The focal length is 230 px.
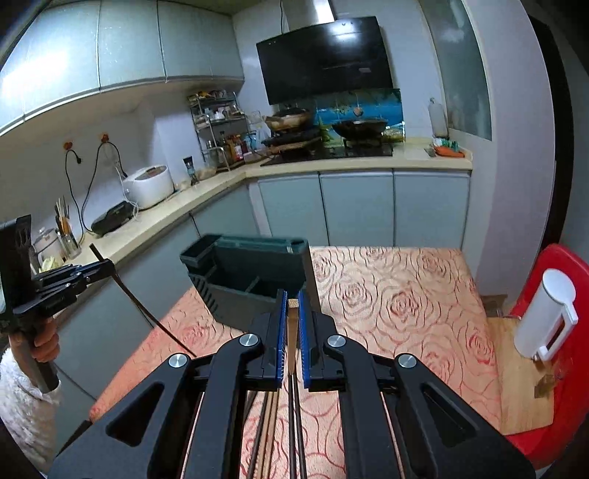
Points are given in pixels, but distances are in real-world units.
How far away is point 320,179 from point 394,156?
0.385 meters

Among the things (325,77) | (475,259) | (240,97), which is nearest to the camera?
(475,259)

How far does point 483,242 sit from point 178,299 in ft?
4.204

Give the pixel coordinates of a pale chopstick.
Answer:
(292,331)

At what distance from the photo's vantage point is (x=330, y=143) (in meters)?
1.454

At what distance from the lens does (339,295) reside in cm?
42.3

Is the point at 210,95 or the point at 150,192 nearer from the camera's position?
the point at 150,192

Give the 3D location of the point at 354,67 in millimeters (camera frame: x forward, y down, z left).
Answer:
(1033, -1046, -374)

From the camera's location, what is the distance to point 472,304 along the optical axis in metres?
0.305

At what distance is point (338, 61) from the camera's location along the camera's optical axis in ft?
3.426

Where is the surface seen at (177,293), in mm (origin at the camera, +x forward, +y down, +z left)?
(870, 220, 496)

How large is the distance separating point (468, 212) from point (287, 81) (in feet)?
4.343

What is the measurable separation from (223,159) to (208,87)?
1.879 feet

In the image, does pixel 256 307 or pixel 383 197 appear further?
pixel 383 197

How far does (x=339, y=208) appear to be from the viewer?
3.704 feet

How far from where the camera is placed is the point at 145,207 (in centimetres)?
103.1

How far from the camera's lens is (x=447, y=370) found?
0.750 ft

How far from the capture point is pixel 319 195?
3.722 feet
